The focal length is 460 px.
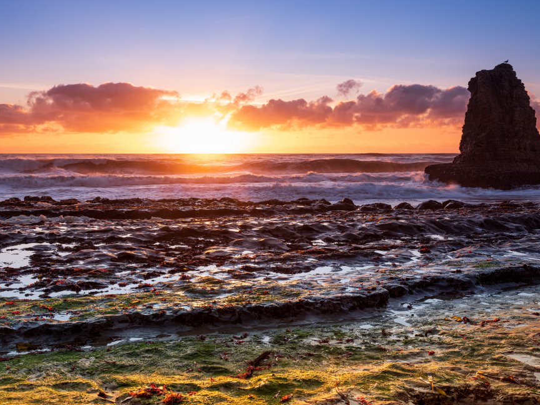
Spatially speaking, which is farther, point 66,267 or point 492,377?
point 66,267

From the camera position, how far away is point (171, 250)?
35.1 ft

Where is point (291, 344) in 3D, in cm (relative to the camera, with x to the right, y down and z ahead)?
(24, 157, 509)

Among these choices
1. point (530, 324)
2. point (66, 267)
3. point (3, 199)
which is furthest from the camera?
point (3, 199)

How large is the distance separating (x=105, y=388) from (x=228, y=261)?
554 centimetres

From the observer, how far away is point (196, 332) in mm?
5617

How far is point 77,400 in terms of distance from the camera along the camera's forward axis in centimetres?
360

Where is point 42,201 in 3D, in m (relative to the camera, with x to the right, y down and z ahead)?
(-11.05, -0.06, 22.38)

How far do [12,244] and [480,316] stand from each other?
10.3 metres

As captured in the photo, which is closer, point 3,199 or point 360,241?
point 360,241

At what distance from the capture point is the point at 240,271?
8.47 metres

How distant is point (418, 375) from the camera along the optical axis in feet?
13.3

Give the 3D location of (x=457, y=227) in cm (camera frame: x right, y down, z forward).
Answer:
(581, 78, 1434)

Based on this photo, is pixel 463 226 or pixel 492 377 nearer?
pixel 492 377

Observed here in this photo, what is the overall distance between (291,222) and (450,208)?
9464 mm

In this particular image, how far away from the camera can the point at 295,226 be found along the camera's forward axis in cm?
1363

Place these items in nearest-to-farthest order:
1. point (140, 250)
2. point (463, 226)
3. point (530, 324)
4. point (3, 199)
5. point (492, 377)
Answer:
point (492, 377) < point (530, 324) < point (140, 250) < point (463, 226) < point (3, 199)

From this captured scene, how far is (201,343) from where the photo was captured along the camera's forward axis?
5.15 meters

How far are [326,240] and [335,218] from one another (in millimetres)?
3865

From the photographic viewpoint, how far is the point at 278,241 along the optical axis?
11743mm

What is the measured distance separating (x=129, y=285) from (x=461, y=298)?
17.3ft

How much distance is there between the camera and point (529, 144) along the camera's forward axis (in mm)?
38582

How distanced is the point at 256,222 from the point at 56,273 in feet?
24.1
